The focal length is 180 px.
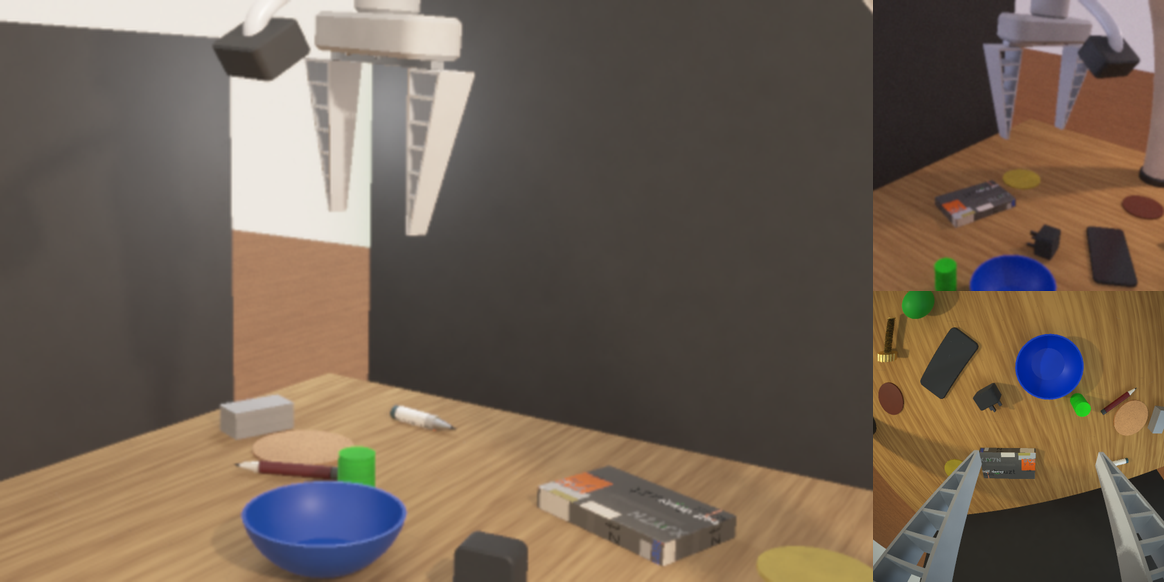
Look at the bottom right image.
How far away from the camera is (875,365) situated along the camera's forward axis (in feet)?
1.121

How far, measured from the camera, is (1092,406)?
38.4 centimetres

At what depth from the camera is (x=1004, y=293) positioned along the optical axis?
0.267m

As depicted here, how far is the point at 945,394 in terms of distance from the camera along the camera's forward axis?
1.232 ft

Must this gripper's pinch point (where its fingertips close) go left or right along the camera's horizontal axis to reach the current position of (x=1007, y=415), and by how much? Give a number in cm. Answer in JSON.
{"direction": "left", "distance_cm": 3.9}

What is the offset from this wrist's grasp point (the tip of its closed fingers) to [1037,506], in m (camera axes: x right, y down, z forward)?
(0.056, 0.256, 0.549)

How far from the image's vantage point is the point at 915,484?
1.848 feet

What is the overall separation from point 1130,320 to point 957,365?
1.199 feet

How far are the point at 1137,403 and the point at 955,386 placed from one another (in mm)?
422

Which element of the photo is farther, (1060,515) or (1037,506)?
(1037,506)

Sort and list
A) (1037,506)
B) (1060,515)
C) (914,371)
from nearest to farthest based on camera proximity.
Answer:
(914,371) → (1060,515) → (1037,506)

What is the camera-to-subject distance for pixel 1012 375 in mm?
358

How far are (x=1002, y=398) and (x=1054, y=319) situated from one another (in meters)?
0.194

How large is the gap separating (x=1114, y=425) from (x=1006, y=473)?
30.3 cm

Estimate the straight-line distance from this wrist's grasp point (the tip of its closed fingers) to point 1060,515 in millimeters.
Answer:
565

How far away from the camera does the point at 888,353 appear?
0.979 ft

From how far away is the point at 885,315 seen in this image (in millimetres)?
277

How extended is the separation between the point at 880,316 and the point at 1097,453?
0.651m

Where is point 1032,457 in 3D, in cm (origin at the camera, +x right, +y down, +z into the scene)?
(3.5, 5.3, 44.6)

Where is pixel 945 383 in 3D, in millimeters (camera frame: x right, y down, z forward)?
(-158, -111, 362)

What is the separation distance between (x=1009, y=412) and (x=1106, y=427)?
0.780 feet

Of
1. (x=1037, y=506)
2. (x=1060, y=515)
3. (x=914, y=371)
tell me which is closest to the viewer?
(x=914, y=371)

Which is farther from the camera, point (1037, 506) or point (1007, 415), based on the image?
point (1037, 506)

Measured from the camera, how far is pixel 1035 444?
448 millimetres

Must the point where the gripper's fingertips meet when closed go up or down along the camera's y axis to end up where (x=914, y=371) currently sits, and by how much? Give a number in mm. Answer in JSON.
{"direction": "up", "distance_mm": 160}

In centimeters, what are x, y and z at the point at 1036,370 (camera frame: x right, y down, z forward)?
(3.5, -13.1, 34.5)
